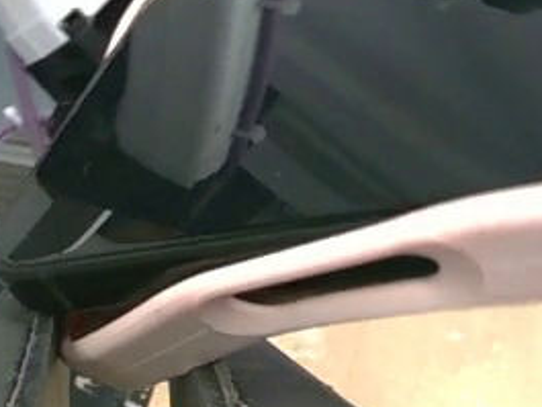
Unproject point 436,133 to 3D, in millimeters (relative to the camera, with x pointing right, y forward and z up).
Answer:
(15, 84, 6)

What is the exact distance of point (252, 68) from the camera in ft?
0.357

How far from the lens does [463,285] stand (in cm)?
7.8

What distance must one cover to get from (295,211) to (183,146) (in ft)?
0.080

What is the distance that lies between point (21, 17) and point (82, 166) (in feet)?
1.004

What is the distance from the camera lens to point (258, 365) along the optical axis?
101 millimetres

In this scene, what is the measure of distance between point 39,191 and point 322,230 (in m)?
0.049

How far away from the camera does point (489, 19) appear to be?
9.2 centimetres

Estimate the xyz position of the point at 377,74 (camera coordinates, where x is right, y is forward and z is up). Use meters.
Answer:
(0.011, 0.095, 0.014)

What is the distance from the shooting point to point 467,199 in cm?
7.6

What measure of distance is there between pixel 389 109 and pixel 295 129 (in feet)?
0.036

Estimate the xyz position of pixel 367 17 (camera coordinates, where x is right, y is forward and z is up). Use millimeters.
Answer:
(11, 104, 21)

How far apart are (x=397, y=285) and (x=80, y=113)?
62mm

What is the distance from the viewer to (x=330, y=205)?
0.277 ft

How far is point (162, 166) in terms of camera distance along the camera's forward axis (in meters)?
0.105

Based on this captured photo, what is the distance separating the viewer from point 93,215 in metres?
0.106

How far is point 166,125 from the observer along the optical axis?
111mm
